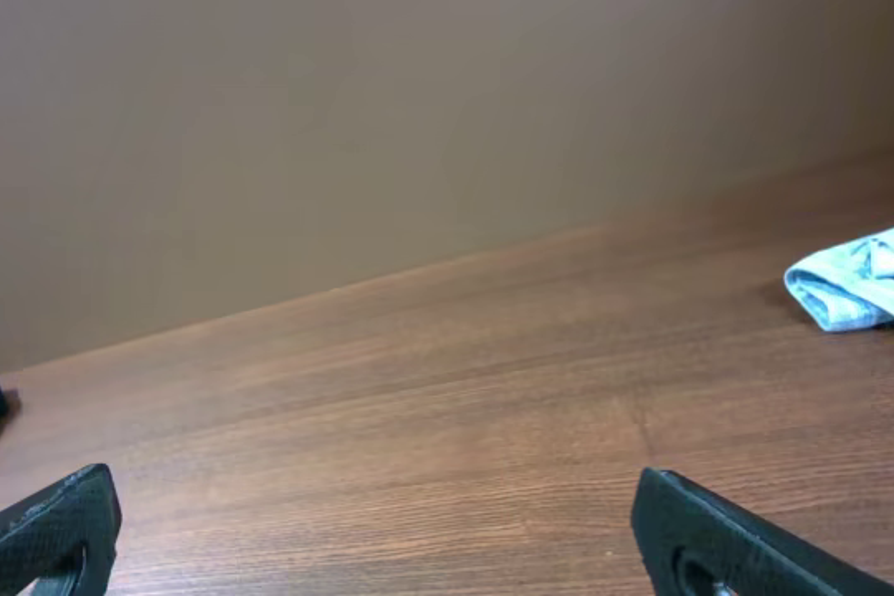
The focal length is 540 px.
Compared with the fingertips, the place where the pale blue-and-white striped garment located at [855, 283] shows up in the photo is higher.
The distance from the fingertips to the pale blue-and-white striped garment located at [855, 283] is 38 centimeters.
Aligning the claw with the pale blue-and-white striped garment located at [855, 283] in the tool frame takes 29 centimeters to the right and 6 centimeters down.
